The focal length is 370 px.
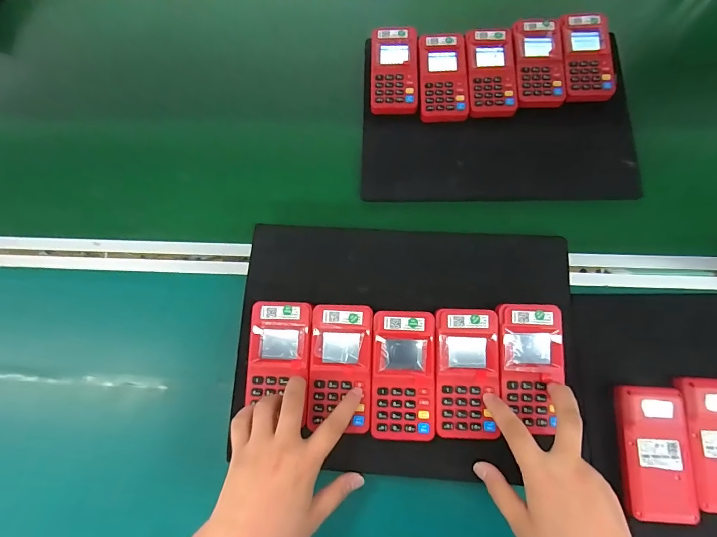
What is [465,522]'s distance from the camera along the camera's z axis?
1.293 ft

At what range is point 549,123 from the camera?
46.3 cm

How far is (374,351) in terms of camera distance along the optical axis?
1.205ft

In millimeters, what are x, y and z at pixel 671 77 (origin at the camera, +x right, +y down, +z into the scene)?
(513, -314, 579)

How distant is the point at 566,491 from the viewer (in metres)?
0.272

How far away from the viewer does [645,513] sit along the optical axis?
34.1cm

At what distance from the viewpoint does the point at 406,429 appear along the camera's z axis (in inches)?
13.95

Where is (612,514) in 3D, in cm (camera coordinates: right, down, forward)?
(18.8, 18.1, 26.8)

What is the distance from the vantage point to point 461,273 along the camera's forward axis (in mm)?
396

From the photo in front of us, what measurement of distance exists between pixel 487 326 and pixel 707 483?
25.6 centimetres

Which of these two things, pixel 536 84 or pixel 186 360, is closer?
pixel 536 84

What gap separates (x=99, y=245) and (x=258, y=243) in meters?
0.235

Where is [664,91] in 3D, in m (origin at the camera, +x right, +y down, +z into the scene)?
(0.512, -0.296, 0.592)

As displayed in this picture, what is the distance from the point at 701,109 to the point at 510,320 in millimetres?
533

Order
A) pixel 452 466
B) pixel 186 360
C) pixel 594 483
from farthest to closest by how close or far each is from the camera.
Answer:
pixel 186 360 > pixel 452 466 > pixel 594 483

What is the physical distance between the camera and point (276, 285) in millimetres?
413

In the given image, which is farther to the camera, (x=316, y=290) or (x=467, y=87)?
(x=467, y=87)

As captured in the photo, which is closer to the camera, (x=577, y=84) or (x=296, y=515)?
(x=296, y=515)

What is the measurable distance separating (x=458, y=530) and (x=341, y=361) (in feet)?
0.737

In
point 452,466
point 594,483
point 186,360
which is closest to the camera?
point 594,483

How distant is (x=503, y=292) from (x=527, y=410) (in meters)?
0.118

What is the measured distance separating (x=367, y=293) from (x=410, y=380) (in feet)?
0.324

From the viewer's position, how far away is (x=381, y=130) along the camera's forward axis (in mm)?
473
